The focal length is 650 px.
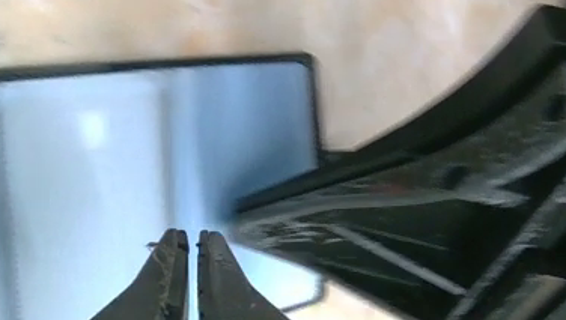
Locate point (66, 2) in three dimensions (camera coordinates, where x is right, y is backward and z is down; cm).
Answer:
(-6.5, -18.9, -4.8)

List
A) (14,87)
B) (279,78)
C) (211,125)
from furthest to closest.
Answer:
(279,78) → (211,125) → (14,87)

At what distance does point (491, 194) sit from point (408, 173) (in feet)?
0.078

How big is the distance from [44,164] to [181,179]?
4.7 cm

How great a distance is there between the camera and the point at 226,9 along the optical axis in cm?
23.6

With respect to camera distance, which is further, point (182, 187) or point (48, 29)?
point (182, 187)

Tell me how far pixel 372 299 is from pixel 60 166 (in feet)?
0.375

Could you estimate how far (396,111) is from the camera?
31.8cm

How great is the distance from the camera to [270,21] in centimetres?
25.3

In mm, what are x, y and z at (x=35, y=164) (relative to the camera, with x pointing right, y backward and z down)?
(-71, -180, 1)

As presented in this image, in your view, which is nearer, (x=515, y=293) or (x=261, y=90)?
(x=515, y=293)

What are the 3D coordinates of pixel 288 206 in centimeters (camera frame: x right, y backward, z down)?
(0.1, -21.7, 1.5)

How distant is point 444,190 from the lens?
0.191m

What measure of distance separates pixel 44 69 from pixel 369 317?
197 millimetres

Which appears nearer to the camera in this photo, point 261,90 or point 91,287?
point 91,287

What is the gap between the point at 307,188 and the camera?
0.216 m

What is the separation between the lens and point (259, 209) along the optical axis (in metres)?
0.222

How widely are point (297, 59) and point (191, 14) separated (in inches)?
2.07

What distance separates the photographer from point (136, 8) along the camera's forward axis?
207 mm

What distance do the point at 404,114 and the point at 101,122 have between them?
0.173 m

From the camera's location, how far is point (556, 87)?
6.96 inches

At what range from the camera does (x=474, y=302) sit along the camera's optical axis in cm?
21.3

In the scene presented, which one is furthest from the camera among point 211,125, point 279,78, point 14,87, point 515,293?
point 279,78
